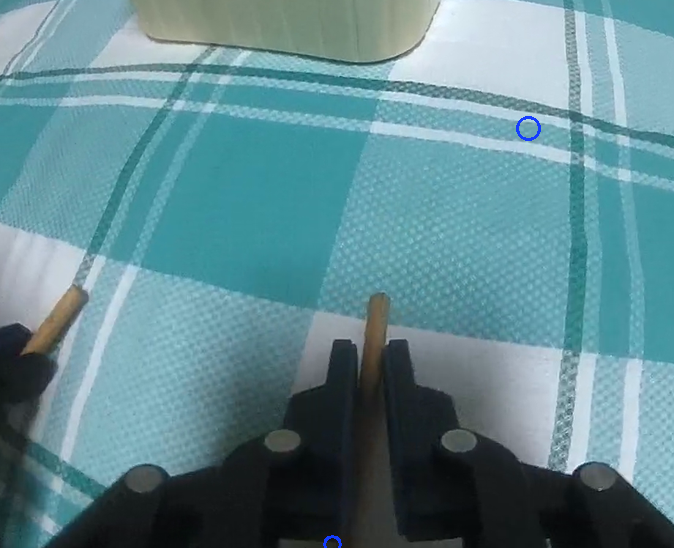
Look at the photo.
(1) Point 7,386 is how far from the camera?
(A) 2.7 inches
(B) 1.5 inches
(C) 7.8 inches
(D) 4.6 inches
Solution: (D)
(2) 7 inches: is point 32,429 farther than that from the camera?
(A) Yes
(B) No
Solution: (B)
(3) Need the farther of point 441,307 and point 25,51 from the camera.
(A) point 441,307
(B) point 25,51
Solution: (B)
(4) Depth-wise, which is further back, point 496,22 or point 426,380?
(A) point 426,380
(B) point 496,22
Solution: (B)
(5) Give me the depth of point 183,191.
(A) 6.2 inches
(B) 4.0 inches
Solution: (A)
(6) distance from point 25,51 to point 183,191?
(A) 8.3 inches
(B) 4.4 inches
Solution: (A)
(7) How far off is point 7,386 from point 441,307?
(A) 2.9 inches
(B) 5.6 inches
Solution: (B)
